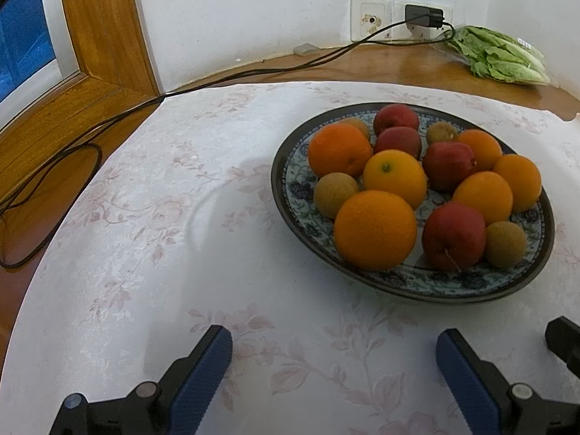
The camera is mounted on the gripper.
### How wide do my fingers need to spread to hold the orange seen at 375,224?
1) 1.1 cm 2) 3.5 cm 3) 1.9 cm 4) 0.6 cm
2

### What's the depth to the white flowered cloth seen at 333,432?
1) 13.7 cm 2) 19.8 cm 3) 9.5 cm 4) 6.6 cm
3

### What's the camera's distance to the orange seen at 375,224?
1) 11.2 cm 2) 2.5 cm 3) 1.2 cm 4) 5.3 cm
1

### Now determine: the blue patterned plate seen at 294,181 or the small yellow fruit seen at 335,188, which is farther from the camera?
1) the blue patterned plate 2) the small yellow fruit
1

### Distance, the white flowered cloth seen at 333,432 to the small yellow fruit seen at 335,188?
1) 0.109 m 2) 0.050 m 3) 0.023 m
1

